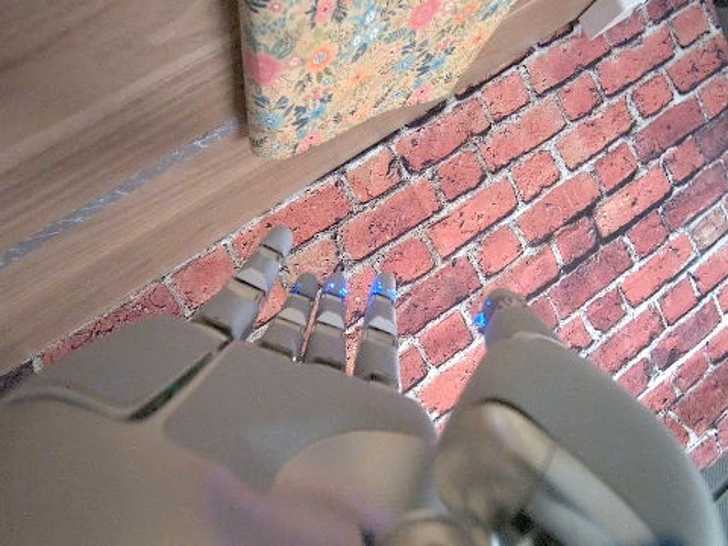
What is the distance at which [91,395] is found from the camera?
0.05 meters

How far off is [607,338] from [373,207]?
493mm

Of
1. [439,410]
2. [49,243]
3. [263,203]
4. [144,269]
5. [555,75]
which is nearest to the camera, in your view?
[49,243]

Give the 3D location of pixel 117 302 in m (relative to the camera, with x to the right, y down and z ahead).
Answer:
(-0.348, 0.039, 0.469)

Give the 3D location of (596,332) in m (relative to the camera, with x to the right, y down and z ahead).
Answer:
(0.430, 0.103, 0.627)

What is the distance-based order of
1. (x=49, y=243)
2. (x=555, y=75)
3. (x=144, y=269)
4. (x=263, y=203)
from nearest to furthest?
1. (x=49, y=243)
2. (x=144, y=269)
3. (x=263, y=203)
4. (x=555, y=75)

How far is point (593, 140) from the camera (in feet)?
2.12

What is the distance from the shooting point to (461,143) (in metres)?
0.59

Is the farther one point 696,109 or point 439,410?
point 696,109

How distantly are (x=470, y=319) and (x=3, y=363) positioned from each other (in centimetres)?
65.1

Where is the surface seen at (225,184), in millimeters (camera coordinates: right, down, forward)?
(-143, -84, 347)

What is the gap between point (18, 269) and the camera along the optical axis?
253 millimetres

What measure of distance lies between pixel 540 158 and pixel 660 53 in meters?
0.34

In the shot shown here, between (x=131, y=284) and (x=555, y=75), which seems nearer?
(x=131, y=284)

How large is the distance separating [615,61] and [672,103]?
0.480 ft

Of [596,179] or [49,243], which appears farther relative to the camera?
[596,179]

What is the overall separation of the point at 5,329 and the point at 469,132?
26.11 inches

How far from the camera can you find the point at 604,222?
2.101 feet

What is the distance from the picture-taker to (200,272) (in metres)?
0.50

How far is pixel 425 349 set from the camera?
1.824 feet

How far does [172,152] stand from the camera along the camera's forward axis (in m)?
0.24

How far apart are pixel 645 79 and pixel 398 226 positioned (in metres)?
0.57

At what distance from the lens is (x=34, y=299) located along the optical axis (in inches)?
12.23
